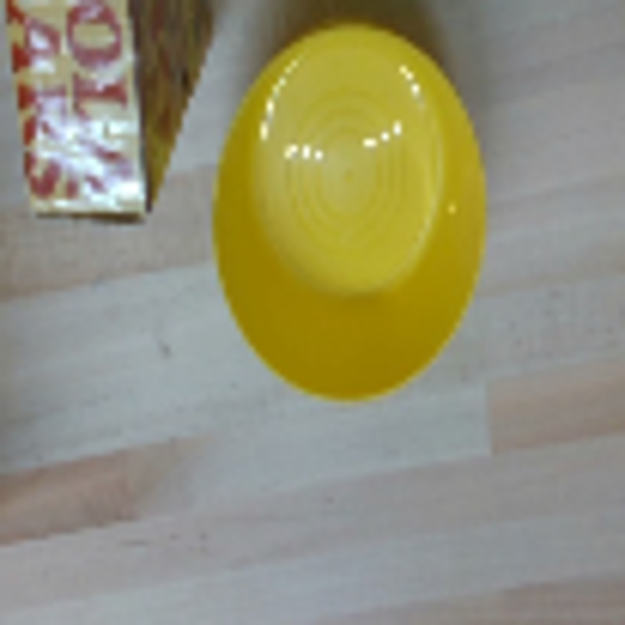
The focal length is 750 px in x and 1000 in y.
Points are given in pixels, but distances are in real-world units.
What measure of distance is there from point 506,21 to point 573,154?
5.7cm

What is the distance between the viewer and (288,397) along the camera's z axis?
388 mm

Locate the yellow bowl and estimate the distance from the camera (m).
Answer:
[354,209], 0.340 m

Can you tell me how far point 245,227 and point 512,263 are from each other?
0.427 feet

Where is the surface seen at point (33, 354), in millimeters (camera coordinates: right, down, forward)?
(-139, 16, 379)

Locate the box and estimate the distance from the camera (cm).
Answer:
(106, 63), 19.9 cm

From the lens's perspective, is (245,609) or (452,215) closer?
(452,215)

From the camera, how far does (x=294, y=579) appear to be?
17.04 inches

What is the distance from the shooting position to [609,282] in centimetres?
36.3

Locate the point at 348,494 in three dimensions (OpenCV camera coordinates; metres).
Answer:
(0.020, 0.075, 0.411)

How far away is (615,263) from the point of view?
36.0 centimetres

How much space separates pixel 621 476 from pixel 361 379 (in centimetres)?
16.9

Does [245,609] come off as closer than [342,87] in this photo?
No

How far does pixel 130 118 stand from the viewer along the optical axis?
20.4cm

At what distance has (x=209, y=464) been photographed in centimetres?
40.4

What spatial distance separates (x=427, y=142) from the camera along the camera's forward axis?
0.33 meters

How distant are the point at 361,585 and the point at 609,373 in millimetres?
164

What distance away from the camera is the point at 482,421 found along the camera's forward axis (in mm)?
393
